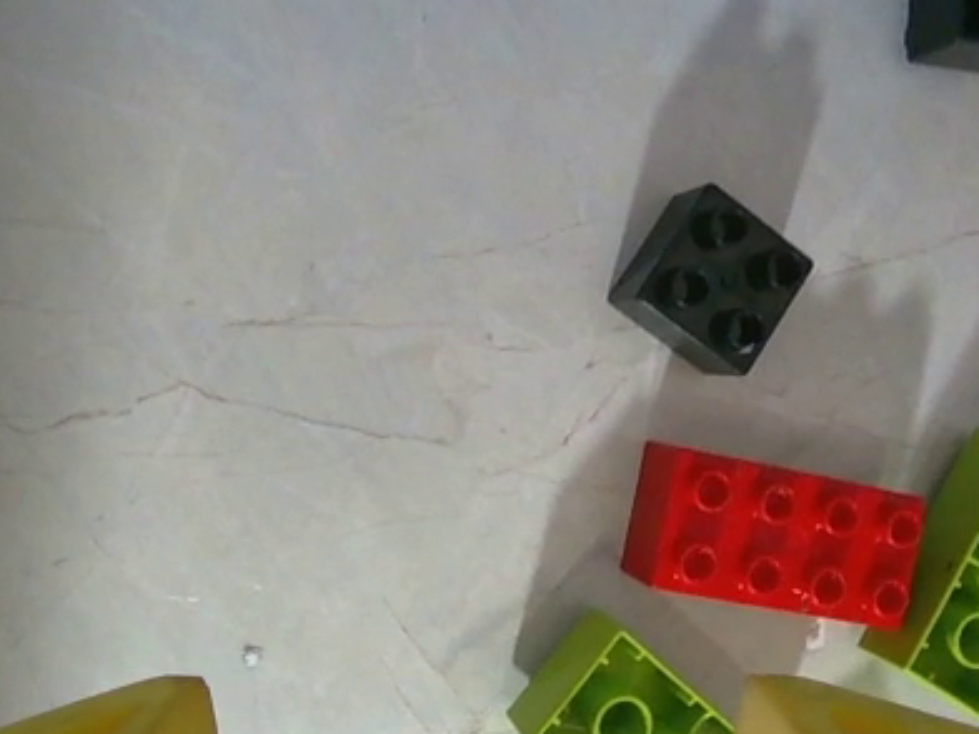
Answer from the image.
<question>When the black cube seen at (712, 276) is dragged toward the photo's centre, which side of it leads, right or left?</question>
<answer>left</answer>
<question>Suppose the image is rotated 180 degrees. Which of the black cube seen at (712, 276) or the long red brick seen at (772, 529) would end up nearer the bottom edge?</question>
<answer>the black cube</answer>
